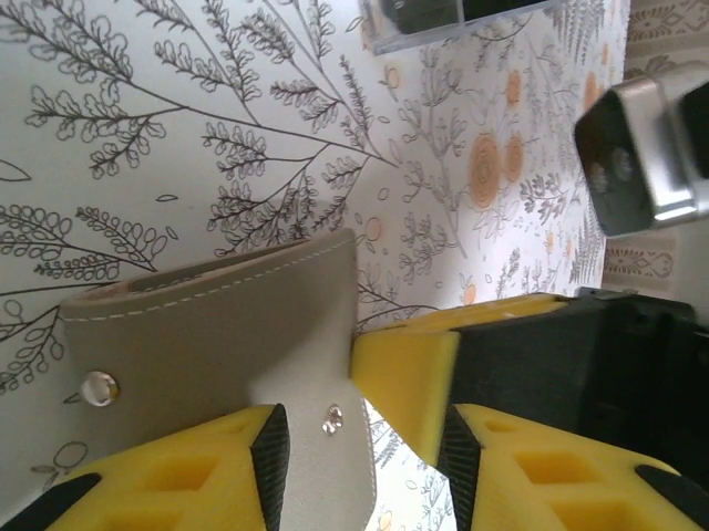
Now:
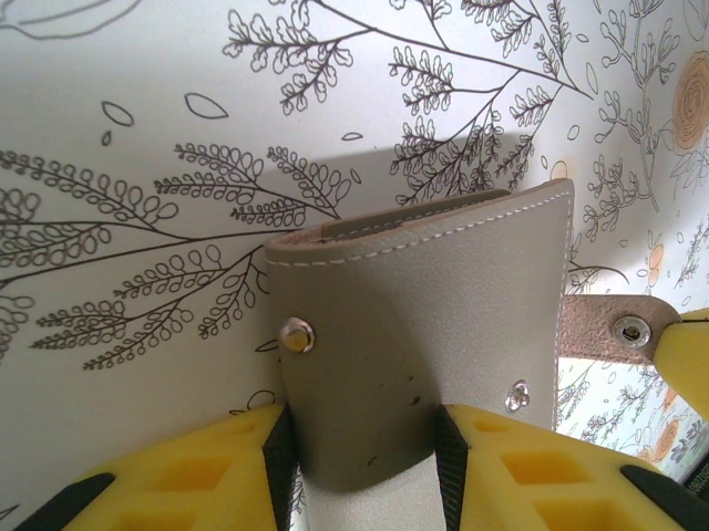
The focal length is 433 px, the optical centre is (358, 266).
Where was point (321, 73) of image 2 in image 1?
[133, 143]
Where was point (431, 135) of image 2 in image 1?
[247, 196]
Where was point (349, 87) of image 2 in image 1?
[162, 156]
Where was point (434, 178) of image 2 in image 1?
[253, 233]
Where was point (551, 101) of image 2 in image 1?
[360, 168]
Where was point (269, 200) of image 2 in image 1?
[79, 256]
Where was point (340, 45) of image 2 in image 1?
[152, 120]
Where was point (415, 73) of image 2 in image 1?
[229, 144]
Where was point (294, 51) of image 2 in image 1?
[103, 123]
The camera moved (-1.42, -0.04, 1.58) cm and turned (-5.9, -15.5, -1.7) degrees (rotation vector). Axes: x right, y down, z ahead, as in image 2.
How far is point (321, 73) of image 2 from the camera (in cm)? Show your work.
Same point in image 1: (133, 143)
Lens distortion: small
With the camera's turn undone = (133, 143) rotated by (5.9, 15.5, 1.7) degrees = (265, 103)
Shift in x = 265 - 321 = -56 px
Pixels from centre = 265 - 358 = -93 px
Depth = (focal length · move right - pixels from centre · move ahead) / shift = (433 · (-1.42) - (-93) · 1.58) / (-56) = (-614.86 - (-146.94)) / (-56) = -467.92 / (-56) = 8.4 cm
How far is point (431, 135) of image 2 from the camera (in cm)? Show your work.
Same point in image 1: (247, 196)
Lens distortion: small
With the camera's turn undone = (247, 196) rotated by (5.9, 15.5, 1.7) degrees = (368, 150)
Shift in x = 368 - 431 = -63 px
Pixels from centre = 368 - 358 = 10 px
Depth = (focal length · move right - pixels from centre · move ahead) / shift = (433 · (-1.42) - 10 · 1.58) / (-63) = (-614.86 - 15.8) / (-63) = -630.66 / (-63) = 10.0 cm
